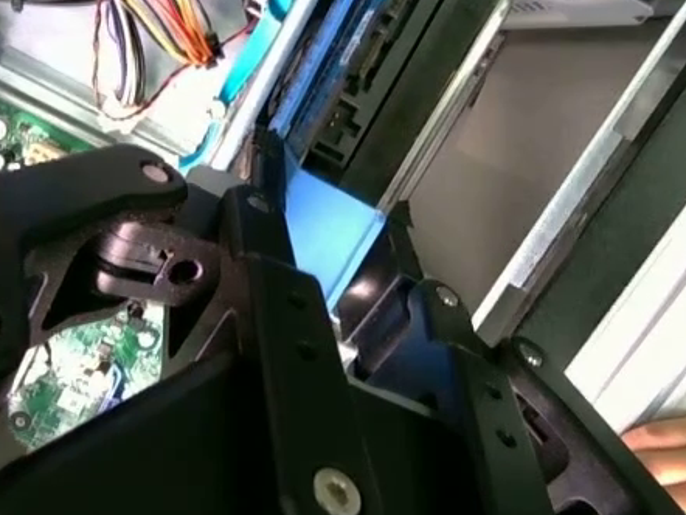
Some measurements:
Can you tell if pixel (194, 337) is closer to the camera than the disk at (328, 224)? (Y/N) Y.
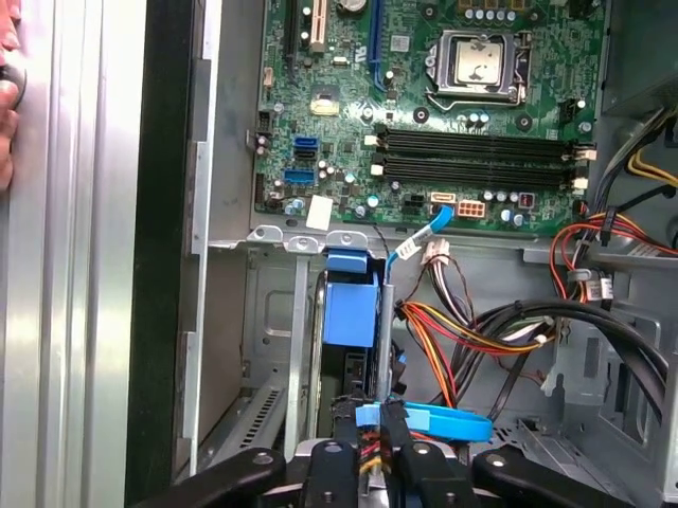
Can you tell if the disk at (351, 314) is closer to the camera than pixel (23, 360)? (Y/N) Y.
